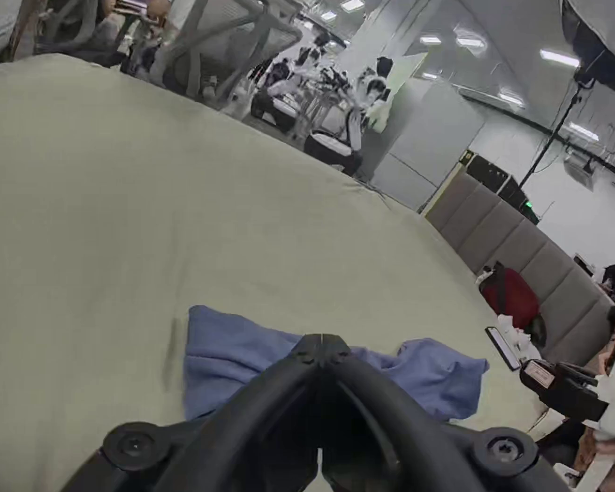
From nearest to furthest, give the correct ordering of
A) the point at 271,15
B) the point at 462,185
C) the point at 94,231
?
the point at 94,231, the point at 271,15, the point at 462,185

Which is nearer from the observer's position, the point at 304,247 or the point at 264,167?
the point at 304,247

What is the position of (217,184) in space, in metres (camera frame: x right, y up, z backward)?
(-0.177, 0.119, -0.498)

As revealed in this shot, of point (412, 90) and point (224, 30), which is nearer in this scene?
point (224, 30)

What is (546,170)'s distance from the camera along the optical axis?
15.555 ft

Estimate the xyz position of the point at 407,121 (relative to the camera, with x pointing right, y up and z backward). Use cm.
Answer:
(123.4, 153.1, -289.4)

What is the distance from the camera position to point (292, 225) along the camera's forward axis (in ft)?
1.754

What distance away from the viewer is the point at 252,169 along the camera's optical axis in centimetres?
63.8

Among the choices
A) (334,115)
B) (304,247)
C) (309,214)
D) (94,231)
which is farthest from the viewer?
(334,115)

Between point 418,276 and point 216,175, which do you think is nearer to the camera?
point 216,175

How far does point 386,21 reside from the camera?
4.189 m

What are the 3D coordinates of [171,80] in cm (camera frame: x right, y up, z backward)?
(-57.6, 66.7, -87.3)

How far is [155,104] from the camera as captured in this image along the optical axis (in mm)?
643

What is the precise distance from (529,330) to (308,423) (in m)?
1.053

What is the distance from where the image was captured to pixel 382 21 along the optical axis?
165.44 inches

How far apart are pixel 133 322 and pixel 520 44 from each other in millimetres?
8014

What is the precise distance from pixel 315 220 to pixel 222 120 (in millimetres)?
539

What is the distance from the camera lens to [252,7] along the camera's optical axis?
0.677 metres

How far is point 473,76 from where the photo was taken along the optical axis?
565.2 centimetres

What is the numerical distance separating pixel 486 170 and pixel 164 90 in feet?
15.112

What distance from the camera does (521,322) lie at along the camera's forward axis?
2.396 feet

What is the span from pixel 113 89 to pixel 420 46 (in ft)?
24.240

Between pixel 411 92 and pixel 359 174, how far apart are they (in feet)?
4.501
